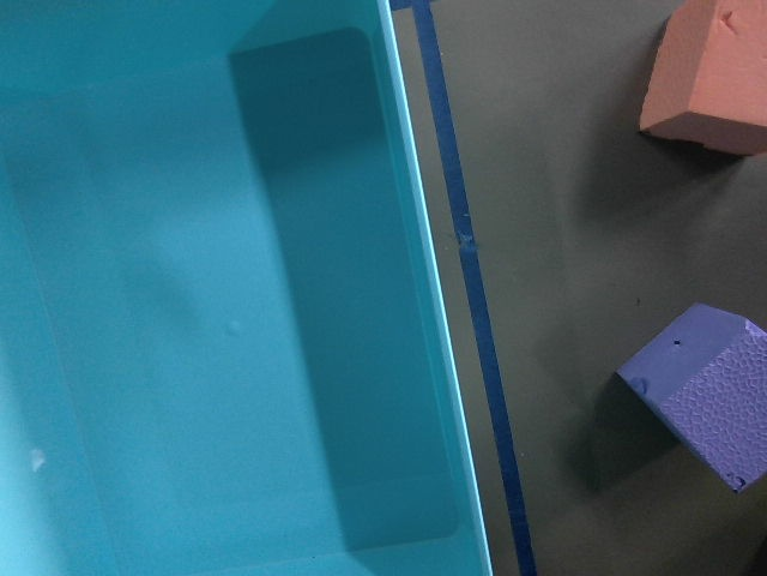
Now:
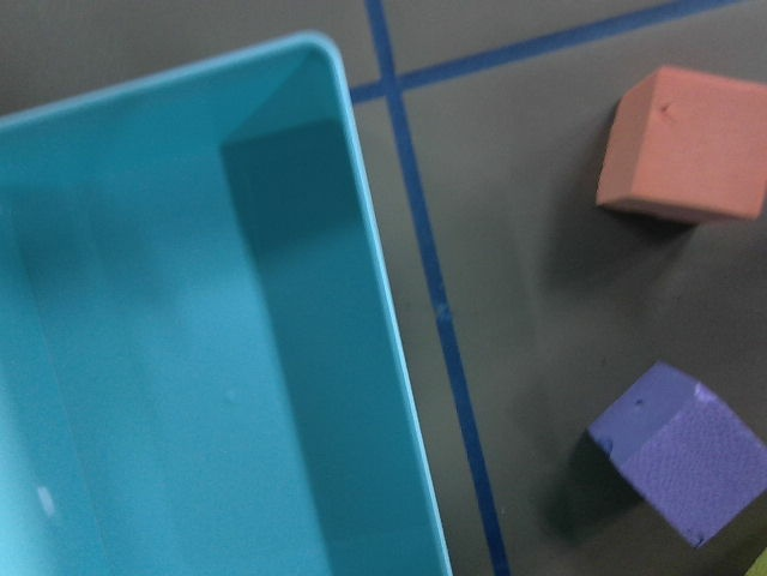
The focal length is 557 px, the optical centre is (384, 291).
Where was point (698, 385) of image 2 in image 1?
[746, 323]
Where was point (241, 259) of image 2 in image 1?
[250, 179]
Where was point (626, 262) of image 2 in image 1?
[667, 193]
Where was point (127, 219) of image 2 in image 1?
[124, 130]
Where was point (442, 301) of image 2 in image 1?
[467, 232]
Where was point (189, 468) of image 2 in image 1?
[189, 406]
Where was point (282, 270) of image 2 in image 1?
[294, 192]
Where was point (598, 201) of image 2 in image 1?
[642, 125]
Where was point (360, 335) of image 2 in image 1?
[377, 265]
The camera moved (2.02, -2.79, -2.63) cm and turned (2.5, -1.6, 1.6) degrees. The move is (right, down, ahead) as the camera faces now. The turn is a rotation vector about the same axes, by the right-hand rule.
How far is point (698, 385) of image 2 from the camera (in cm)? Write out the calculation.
Same point in image 1: (746, 323)
Lens distortion: small
Corrected for the turn = (746, 323) rotated by (-2.5, 1.6, -1.6) degrees = (771, 338)
Parallax in x = 771 - 698 = 73 px
Pixels from centre = 771 - 384 = 387 px
Depth = (focal length * move right - pixels from centre * move ahead) / parallax = (557 * 2.02 - 387 * (-2.63)) / 73 = (1125.14 - (-1017.81)) / 73 = 2142.95 / 73 = 29.4 cm
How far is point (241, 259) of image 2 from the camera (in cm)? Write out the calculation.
Same point in image 1: (250, 179)
Lens distortion: small
Corrected for the turn = (250, 179) rotated by (-2.5, 1.6, -1.6) degrees = (265, 208)
Parallax in y = 208 - 259 = -51 px
Pixels from centre = 208 - 291 = -83 px
Depth = (focal length * move down - pixels from centre * move ahead) / parallax = (557 * (-2.79) - (-83) * (-2.63)) / (-51) = (-1554.03 - 218.29) / (-51) = -1772.32 / (-51) = 34.8 cm
